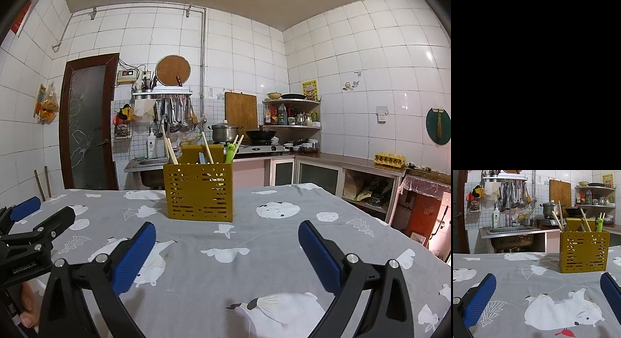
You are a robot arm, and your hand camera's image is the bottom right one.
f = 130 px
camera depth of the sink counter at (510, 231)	110.0 cm
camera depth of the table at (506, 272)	38.4 cm
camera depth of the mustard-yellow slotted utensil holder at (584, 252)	35.9 cm
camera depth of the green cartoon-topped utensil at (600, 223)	38.9 cm
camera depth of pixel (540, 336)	17.2 cm
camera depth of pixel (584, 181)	174.8 cm
